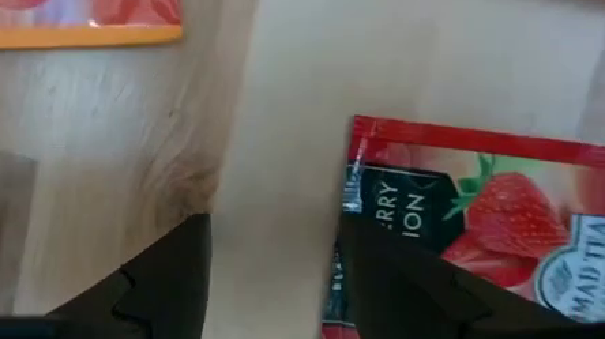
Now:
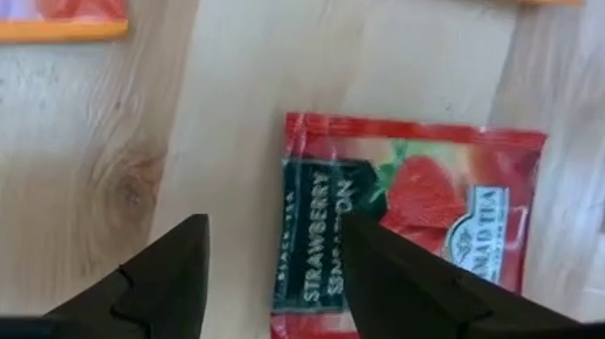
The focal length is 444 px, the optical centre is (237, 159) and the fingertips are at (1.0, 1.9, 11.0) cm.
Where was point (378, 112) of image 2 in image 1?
[457, 121]
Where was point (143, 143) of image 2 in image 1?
[197, 154]
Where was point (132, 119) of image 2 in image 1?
[186, 128]
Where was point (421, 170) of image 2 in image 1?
[512, 190]
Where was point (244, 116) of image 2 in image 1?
[305, 127]
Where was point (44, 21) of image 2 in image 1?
[96, 26]
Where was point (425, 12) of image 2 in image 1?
[509, 12]
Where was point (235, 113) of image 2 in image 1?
[295, 122]
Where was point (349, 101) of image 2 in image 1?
[422, 111]
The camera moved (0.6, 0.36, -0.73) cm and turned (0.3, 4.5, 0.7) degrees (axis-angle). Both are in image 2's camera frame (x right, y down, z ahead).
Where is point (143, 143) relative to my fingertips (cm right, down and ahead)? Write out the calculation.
In image 1: (197, 154)
Lens distortion: small
Corrected for the turn = (197, 154) rotated by (-0.3, -4.5, -0.7) degrees = (161, 157)
Disparity in x = 161 − 143 = 18 px
Pixels from centre = 161 − 237 = -76 px
Depth = (focal length × move right − pixels from centre × move ahead) ÷ disparity = (444 × 0.6 − (-76) × (-0.73)) ÷ 18 = (266.4 − 55.48) ÷ 18 = 210.92 ÷ 18 = 11.7 cm
Right of the camera = (x − centre x) × depth ÷ focal length = (143 − 237) × 11.7 ÷ 444 = -2.5 cm
Down from the camera = (y − centre y) × depth ÷ focal length = (143 − 159) × 11.7 ÷ 444 = -0.4 cm
From the fingertips = (right, down, depth) − fingertips = (-2.5, -0.4, 11.7) − (1.0, 1.9, 11.0) = (-3.5, -2.3, 0.7) cm
If I closed now, would that point be between the fingertips? no
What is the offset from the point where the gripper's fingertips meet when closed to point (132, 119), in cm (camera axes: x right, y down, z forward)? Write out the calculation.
In image 1: (186, 128)
Lens distortion: small
Corrected for the turn = (186, 128) rotated by (-0.3, -4.5, -0.7) degrees = (150, 131)
Disparity in x = 150 − 132 = 18 px
Pixels from centre = 150 − 237 = -87 px
Depth = (focal length × move right − pixels from centre × move ahead) ÷ disparity = (444 × 0.6 − (-87) × (-0.73)) ÷ 18 = (266.4 − 63.51) ÷ 18 = 202.89 ÷ 18 = 11.3 cm
Right of the camera = (x − centre x) × depth ÷ focal length = (132 − 237) × 11.3 ÷ 444 = -2.7 cm
Down from the camera = (y − centre y) × depth ÷ focal length = (119 − 159) × 11.3 ÷ 444 = -1.0 cm
From the fingertips = (right, down, depth) − fingertips = (-2.7, -1.0, 11.3) − (1.0, 1.9, 11.0) = (-3.7, -2.9, 0.3) cm
If I closed now, would that point be between the fingertips? no
